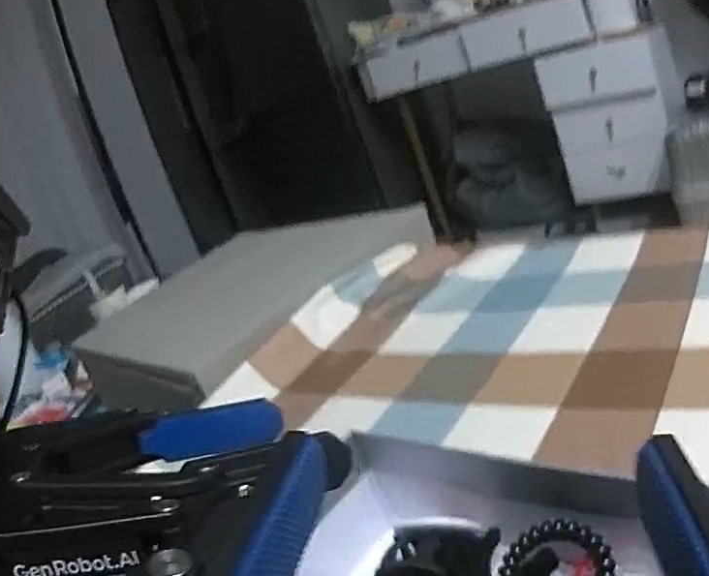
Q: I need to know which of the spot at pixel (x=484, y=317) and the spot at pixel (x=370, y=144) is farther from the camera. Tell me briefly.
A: The spot at pixel (x=370, y=144), it's more distant.
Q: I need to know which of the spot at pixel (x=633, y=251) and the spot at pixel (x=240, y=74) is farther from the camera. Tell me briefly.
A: The spot at pixel (x=240, y=74), it's more distant.
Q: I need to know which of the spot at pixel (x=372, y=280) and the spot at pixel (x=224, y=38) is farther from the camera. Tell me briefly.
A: The spot at pixel (x=224, y=38), it's more distant.
